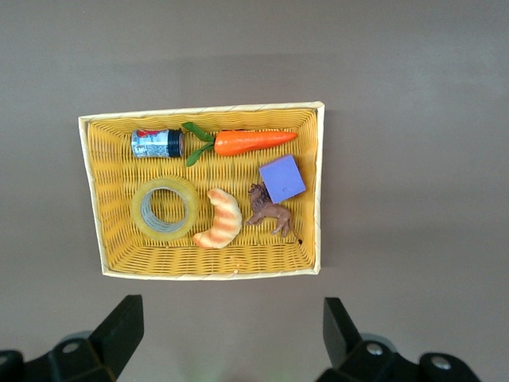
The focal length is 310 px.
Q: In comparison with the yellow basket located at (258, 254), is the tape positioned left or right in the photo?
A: left
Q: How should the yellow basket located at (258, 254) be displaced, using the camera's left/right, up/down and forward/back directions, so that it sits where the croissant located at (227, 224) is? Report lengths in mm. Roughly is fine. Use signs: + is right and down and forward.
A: -56, -58, -27
